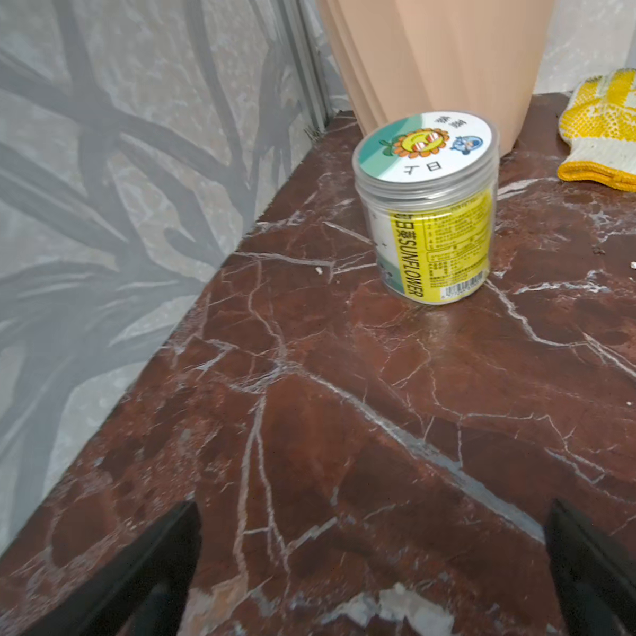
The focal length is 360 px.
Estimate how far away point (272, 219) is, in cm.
34.8
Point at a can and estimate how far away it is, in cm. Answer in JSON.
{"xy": [426, 209], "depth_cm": 18.6}
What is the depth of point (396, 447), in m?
0.186
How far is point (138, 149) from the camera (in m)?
0.306
